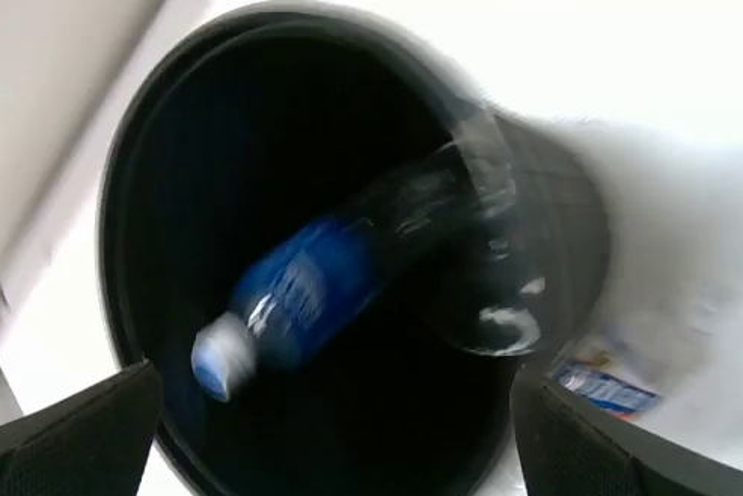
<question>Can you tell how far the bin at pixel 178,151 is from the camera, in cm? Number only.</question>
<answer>31.6</answer>
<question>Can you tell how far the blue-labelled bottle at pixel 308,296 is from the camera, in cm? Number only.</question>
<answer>31.7</answer>
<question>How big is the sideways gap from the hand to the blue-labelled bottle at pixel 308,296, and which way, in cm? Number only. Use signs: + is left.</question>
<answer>2.2</answer>
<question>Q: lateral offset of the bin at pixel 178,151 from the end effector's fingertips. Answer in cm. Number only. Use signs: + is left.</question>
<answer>9.2</answer>
